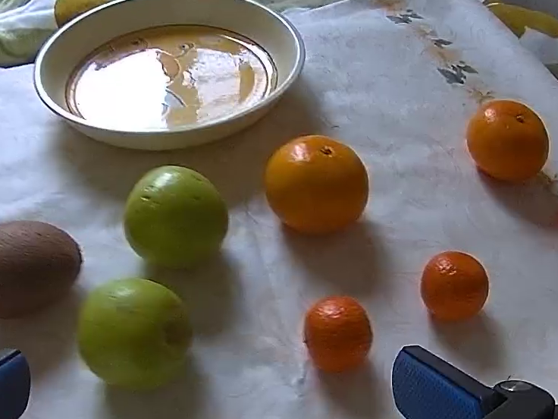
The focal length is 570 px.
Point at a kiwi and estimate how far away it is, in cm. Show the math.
Position in the image: (18, 264)
Edge pixels: (23, 221), (23, 315)
Apparent span = 315 − 221 = 94 px
Real span ≈ 4.8 cm
Distance = focal length × real span / apparent span = 570 × 4.8 / 94 = 29.1 cm
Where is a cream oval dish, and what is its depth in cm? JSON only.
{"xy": [170, 69], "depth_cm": 42.4}
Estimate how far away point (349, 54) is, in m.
0.439
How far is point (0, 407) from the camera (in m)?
0.119
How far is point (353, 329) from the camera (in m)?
0.246
